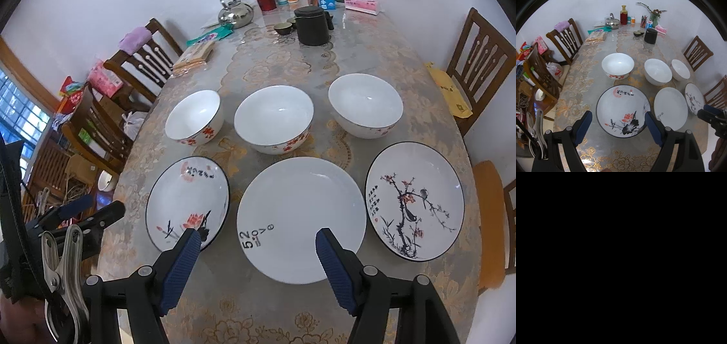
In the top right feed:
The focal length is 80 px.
<question>distance from camera to the round lotus-painted ceramic plate located at <623, 110>?</question>
<answer>10.7 inches</answer>
<question>Seen from the camera, which is farther off, the spot at <568, 130> or the spot at <597, 154>?</question>
<answer>the spot at <597, 154></answer>
<question>Can you tell me which is farther away, the spot at <678, 116> or the spot at <555, 80>?</question>
<answer>the spot at <555, 80></answer>
<question>Could you estimate how far the spot at <624, 128> is from the camera?</question>
<answer>9.6 inches</answer>
<question>Next: the spot at <638, 158> or the spot at <615, 59>, which is closer to the camera?</question>
<answer>the spot at <638, 158></answer>
